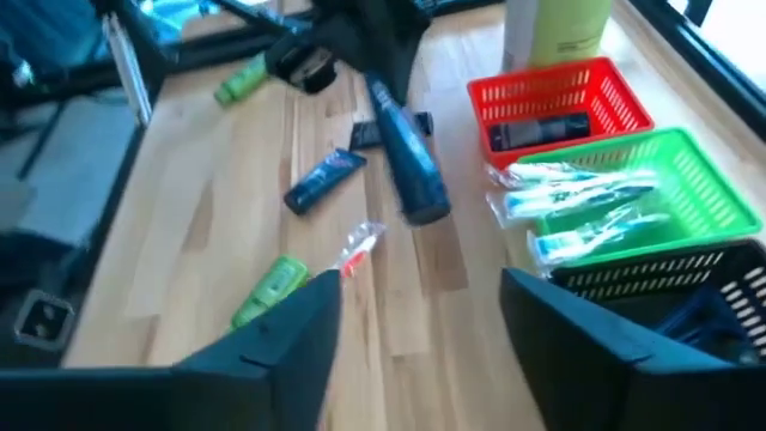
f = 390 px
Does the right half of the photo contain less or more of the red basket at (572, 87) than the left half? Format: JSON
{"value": "more"}
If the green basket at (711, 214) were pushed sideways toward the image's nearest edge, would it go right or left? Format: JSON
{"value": "right"}
